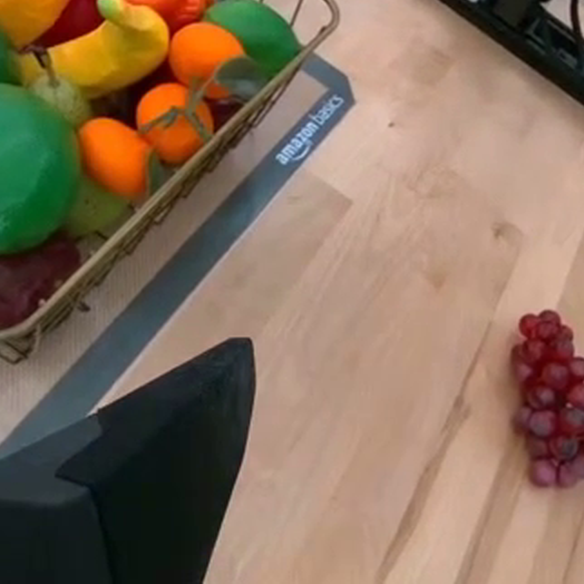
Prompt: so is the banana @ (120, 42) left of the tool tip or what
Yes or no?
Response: yes

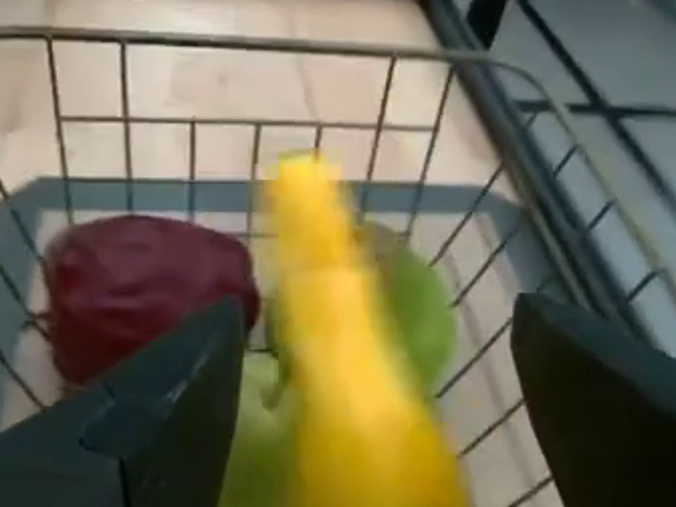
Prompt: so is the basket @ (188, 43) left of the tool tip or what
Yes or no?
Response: yes

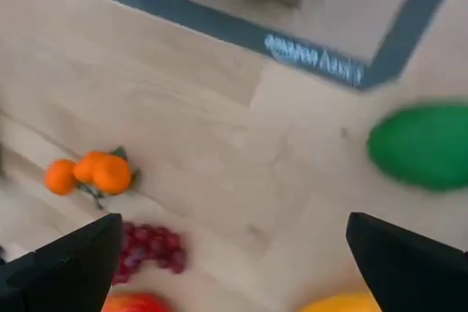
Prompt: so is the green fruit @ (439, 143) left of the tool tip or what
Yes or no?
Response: no

